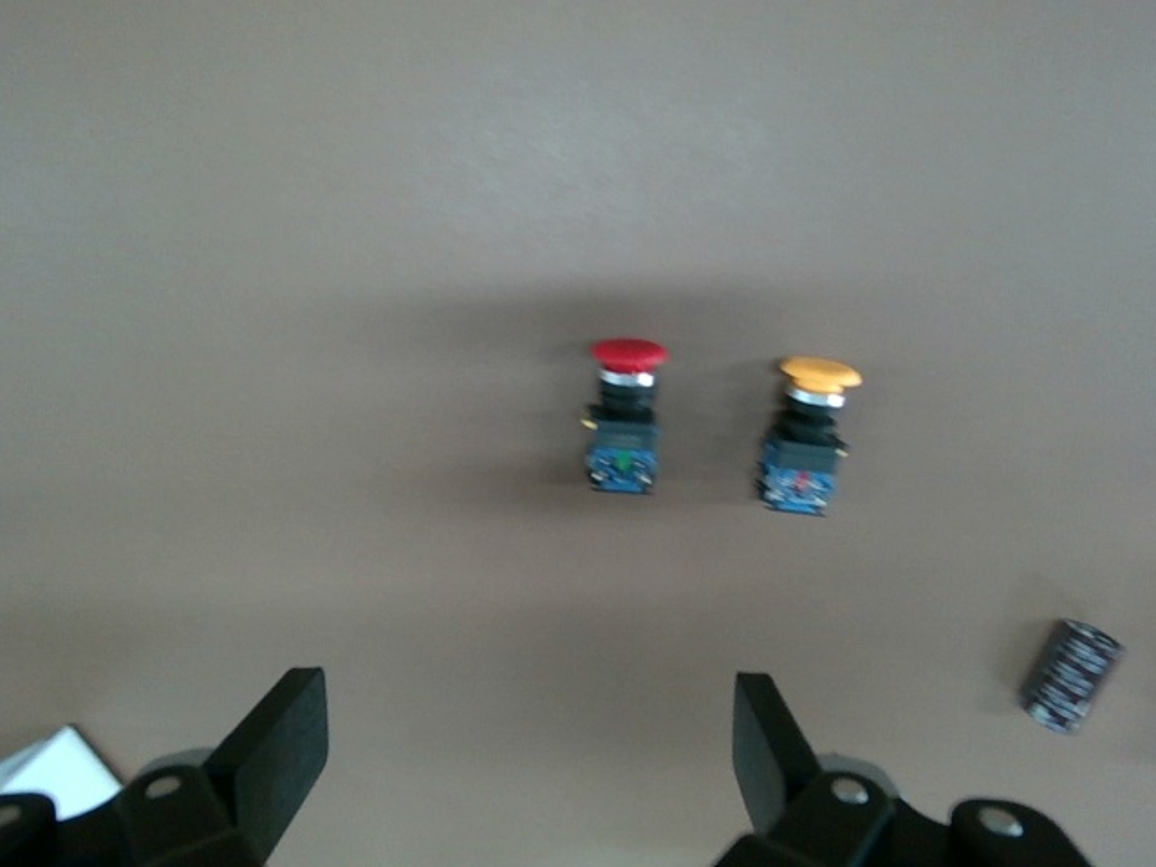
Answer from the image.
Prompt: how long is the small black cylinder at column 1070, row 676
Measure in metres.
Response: 0.066 metres, roughly.

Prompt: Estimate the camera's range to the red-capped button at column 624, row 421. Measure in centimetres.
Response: 36.2 centimetres.

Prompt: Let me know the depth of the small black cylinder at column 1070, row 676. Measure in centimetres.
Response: 40.9 centimetres from the camera.

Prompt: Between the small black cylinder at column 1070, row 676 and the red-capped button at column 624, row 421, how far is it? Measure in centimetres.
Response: Just about 30.9 centimetres.

